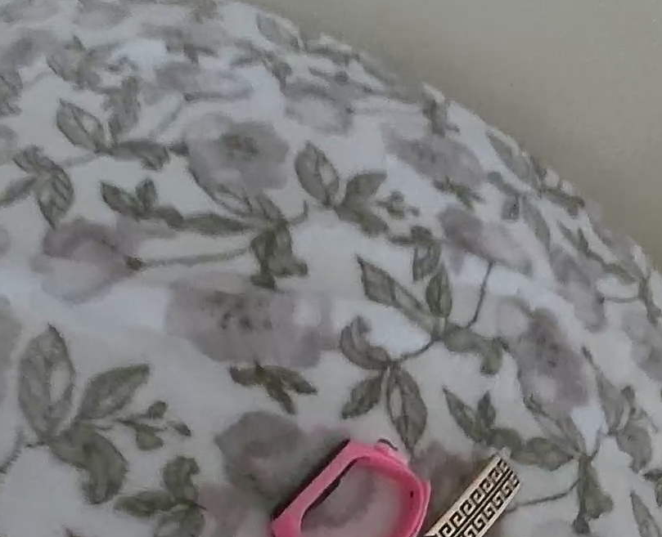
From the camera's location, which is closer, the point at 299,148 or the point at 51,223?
the point at 51,223

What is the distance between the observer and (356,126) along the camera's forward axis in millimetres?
341

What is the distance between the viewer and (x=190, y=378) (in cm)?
20.0

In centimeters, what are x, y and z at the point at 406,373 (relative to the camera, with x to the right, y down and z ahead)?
(3.6, 4.8, 23.4)

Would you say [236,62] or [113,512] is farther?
[236,62]

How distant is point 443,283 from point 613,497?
6.14 inches

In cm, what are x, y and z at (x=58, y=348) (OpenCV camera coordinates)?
(-11.4, 3.1, 18.9)

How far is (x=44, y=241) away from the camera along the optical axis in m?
0.221

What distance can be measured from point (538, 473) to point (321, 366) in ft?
0.411

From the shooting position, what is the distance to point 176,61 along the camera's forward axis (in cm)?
34.1

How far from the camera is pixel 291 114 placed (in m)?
0.330

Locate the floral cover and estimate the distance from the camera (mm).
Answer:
(43, 300), 199 mm

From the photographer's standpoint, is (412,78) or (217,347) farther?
(412,78)

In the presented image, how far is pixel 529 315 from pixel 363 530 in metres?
0.164

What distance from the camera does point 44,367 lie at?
18.3 cm

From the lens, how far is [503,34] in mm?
377

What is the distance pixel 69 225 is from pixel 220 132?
4.44 inches

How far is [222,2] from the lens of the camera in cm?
42.3
